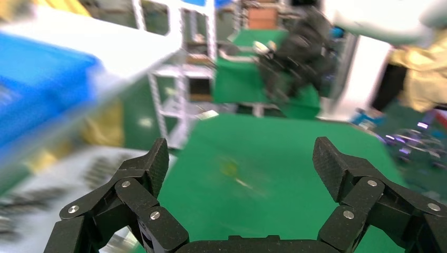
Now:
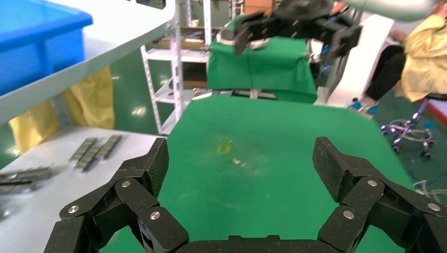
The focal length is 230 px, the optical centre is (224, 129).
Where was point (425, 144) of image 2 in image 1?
[434, 154]
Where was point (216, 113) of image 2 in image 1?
[221, 132]
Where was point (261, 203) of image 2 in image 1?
[266, 225]
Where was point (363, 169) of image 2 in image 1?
on the gripper
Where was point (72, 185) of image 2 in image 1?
hidden
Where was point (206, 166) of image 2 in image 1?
[212, 187]
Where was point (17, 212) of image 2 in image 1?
[31, 232]
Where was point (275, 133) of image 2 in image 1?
[279, 152]
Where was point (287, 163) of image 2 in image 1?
[291, 183]
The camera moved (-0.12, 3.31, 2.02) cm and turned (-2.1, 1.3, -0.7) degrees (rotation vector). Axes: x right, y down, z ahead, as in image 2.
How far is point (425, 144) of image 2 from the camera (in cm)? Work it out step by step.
Same point in image 1: (434, 154)
Lens distortion: small
Without the rotation = (434, 154) rotated by (2.1, -1.3, 0.7) degrees = (424, 148)
Parallax in y = 148 - 144 = 4 px, too small to triangulate
Depth ≈ 193.6 cm
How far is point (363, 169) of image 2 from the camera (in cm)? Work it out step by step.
Same point in image 1: it moves with the camera, so can't triangulate
Depth ≈ 11.5 cm
